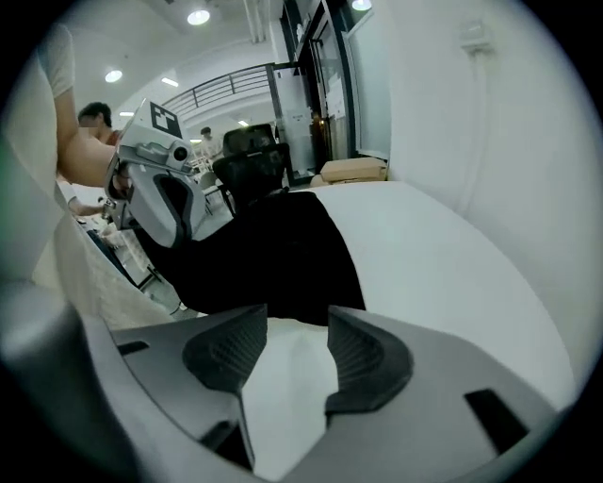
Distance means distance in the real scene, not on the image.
Please estimate how far point <360, 170> lies from point <411, 192>. Answer: They're about 232 millimetres apart.
I'd like to know the distance between point <368, 141> and point <366, 169>. Answer: Best guess: 956 millimetres.
is point <368, 252> nearer to camera compared to point <411, 192>
Answer yes or no. Answer: yes
Quick one: depth of point <366, 169>? Answer: Its depth is about 535 millimetres.
How far off is point <374, 258> from whoever took this picture? Answer: It's about 231 millimetres away.
Find the real distance, not the image one, between point <215, 195> and point <374, 258>. Answer: It comes to 3816 millimetres.
Camera-to-point <360, 170> range? Answer: It's roughly 546 millimetres from the lens.
